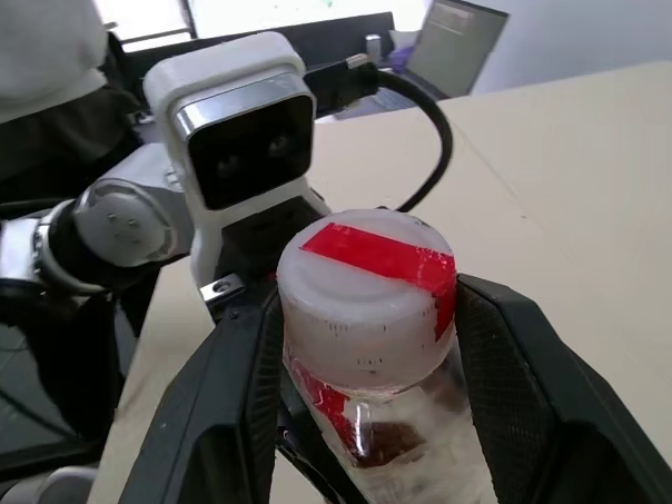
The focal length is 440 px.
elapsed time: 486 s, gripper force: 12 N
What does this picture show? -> A black robotic gripper holds a clear container with a white lid and red tape above a pale tabletop, with another robot arm and a laptop behind it.
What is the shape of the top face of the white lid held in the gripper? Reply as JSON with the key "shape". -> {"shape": "round"}
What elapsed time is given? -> 486 s
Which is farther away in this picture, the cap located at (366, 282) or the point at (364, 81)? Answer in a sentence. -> The point at (364, 81) is more distant.
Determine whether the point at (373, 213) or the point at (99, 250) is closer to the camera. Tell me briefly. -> The point at (373, 213), it seems.
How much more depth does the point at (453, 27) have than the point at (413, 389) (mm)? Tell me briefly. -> 883 millimetres, approximately.
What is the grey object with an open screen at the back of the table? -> A laptop
